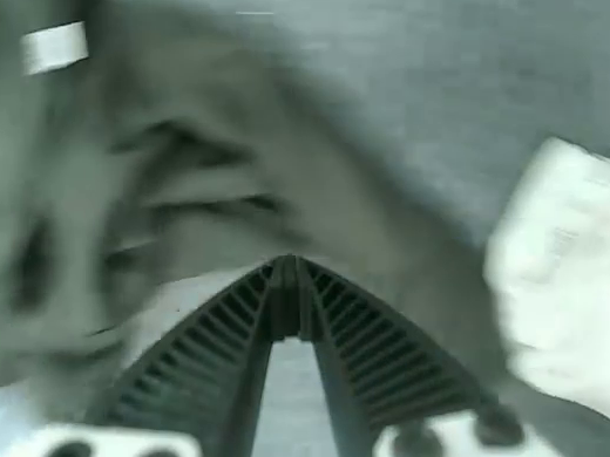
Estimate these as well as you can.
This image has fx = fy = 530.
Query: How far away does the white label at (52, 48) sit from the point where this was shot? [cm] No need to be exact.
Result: 20cm
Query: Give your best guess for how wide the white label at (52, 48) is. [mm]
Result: 15mm
